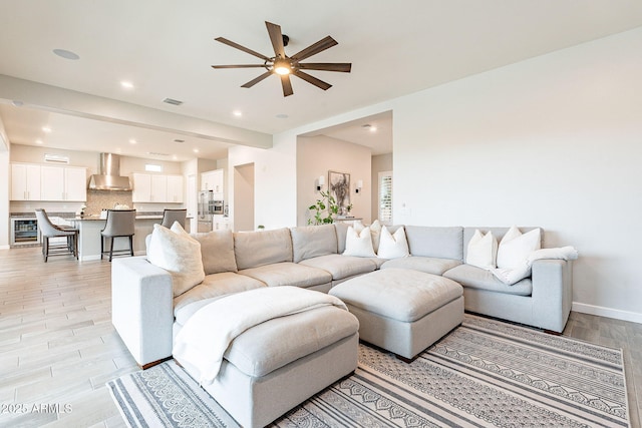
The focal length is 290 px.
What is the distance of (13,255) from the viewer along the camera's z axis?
639cm

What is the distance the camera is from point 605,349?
226 cm

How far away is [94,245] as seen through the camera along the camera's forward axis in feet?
19.7

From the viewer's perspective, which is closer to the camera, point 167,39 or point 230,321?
point 230,321

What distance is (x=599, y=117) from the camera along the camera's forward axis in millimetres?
2980

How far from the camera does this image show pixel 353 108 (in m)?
5.07

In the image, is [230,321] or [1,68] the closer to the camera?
[230,321]

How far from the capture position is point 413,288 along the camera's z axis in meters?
2.37

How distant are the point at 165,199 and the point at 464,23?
10301 mm

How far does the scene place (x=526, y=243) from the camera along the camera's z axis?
2.96 meters

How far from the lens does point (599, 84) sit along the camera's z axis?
9.78ft

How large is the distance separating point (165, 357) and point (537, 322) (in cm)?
306

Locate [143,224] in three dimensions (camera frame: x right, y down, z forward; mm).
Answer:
(-4036, 229, 6711)

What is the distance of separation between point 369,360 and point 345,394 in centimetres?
44

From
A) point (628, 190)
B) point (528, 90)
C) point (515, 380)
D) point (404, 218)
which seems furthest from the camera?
point (404, 218)

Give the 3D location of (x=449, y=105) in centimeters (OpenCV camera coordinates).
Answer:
(176, -148, 401)

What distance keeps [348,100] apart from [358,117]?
510mm

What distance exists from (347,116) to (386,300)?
12.7ft

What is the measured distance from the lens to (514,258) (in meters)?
2.96

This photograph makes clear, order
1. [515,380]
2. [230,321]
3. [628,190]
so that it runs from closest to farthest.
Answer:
1. [230,321]
2. [515,380]
3. [628,190]

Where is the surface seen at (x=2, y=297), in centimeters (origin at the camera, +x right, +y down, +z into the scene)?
(-375, 98, 347)

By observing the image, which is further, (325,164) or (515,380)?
(325,164)

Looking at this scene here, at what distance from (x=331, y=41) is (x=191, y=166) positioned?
9127mm
